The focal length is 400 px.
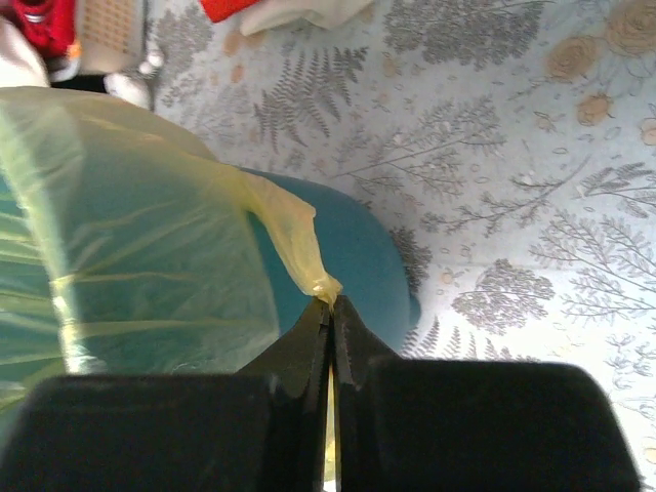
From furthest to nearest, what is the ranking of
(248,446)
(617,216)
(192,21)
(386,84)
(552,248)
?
(192,21), (386,84), (552,248), (617,216), (248,446)

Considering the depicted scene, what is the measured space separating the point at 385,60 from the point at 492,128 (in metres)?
0.118

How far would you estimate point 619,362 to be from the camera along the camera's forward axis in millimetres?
260

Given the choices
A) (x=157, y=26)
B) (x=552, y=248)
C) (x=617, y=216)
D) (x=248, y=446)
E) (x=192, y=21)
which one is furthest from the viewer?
(x=157, y=26)

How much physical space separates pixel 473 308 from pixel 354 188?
153 mm

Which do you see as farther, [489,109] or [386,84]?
[386,84]

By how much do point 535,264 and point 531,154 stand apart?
0.262 ft

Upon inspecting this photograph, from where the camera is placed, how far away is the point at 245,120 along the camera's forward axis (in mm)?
467

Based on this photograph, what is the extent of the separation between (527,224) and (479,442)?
292 mm

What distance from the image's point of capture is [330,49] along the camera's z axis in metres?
0.388

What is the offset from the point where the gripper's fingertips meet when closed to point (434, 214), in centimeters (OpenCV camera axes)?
(8.7, -4.9, 18.3)

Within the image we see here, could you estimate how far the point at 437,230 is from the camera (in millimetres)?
332

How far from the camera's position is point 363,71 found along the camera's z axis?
0.366 m

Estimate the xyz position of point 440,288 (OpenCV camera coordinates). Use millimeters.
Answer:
(93, 31, 333)

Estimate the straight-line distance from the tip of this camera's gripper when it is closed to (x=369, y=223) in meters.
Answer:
0.182

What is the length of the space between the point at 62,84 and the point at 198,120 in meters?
0.221

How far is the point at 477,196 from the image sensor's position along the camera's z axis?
1.016 ft

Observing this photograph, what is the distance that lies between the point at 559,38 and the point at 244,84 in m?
0.327

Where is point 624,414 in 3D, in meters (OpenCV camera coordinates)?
(0.195, 0.108, 0.260)

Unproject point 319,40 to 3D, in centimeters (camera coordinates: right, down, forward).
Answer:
(-1.0, -21.1, 39.5)

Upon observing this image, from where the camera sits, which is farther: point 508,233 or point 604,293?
point 508,233

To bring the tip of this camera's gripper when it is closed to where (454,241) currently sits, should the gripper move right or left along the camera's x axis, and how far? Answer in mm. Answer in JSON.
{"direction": "right", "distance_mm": 102}

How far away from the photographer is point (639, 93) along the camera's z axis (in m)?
0.245

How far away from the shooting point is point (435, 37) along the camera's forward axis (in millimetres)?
322

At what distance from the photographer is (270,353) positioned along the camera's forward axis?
0.089m

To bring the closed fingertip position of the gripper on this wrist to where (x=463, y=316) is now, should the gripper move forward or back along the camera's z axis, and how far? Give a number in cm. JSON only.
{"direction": "forward", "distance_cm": 17.3}

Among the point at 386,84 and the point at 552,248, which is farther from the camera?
the point at 386,84
